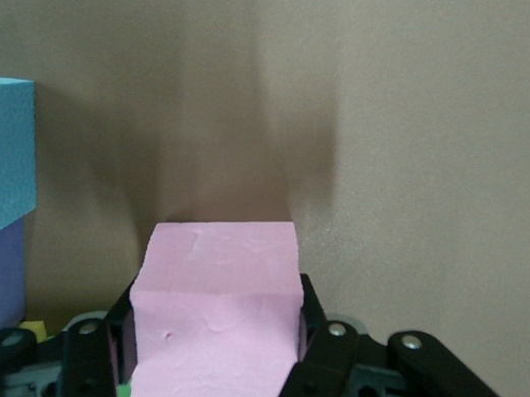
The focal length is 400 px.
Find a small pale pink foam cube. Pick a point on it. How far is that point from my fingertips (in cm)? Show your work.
Where the fingertips would meet: at (222, 306), depth ≈ 16.4 cm
Small pale pink foam cube: at (218, 291), depth ≈ 12.9 cm
Forward = object depth - fingertip depth = 12.9 - 16.4 = -3.5 cm
Right of the fingertips ≈ 0.1 cm
Down from the fingertips ≈ -1.9 cm
Straight-line distance = √(forward² + right² + down²) = √((-3.5)² + 0.1² + (-1.9)²) = 4.0 cm
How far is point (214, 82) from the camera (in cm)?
16.8
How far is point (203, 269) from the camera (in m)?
0.141
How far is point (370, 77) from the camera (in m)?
0.165
